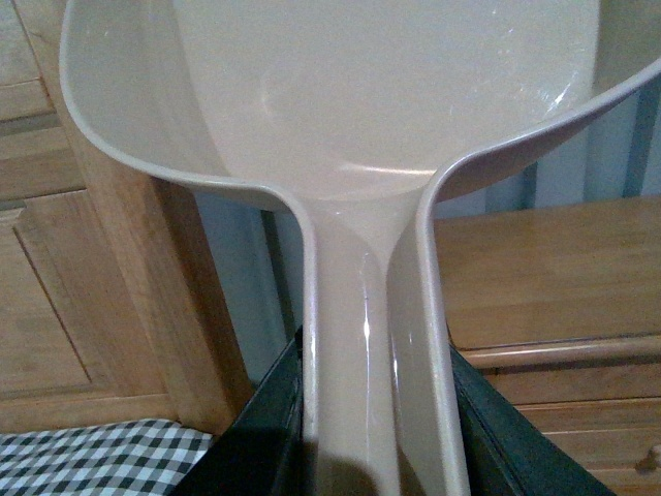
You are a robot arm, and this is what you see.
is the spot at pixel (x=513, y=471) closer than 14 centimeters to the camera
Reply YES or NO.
YES.
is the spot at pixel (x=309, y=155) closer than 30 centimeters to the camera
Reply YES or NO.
YES.
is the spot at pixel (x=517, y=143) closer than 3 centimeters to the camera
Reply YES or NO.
NO.
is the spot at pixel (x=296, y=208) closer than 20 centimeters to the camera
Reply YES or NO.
YES.
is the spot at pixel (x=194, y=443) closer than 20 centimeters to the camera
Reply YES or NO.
NO.
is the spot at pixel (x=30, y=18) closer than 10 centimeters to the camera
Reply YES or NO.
NO.
